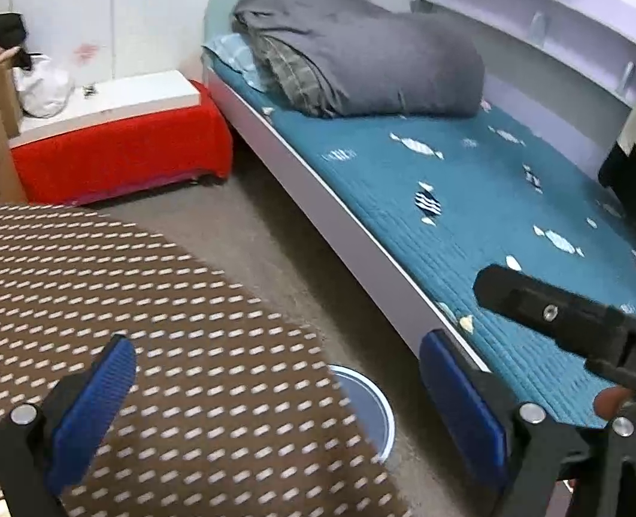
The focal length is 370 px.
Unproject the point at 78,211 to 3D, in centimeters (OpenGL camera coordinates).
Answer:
(-19.1, 3.5, -24.8)

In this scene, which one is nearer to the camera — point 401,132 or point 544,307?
point 544,307

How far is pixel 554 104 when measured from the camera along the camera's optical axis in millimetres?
1277

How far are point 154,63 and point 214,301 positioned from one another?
1.403m

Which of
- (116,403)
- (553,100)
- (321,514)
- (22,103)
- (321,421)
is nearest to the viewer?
(116,403)

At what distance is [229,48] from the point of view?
3.963ft

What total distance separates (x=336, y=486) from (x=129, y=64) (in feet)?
4.975

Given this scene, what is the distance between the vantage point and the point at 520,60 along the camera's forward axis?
1.318 m

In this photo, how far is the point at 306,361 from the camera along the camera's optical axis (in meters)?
0.206

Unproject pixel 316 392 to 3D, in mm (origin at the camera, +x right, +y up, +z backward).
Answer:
(0, -74, -194)

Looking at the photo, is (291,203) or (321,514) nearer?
(321,514)

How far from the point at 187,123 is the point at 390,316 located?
902 millimetres

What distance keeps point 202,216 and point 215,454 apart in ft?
3.962

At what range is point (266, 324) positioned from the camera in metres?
0.218

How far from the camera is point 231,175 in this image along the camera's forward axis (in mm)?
1477

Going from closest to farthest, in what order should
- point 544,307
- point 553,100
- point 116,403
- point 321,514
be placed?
point 116,403 → point 544,307 → point 321,514 → point 553,100

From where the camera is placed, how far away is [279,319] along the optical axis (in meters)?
0.223

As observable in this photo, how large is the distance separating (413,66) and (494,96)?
73.8 cm

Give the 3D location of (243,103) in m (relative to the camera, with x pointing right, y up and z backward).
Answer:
(-0.238, 0.510, -1.120)

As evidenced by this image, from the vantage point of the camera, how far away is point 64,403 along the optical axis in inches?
2.65

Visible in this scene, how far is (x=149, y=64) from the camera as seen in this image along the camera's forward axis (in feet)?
3.959

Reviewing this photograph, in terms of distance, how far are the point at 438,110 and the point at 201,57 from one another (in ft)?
3.186

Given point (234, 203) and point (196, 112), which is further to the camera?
point (234, 203)
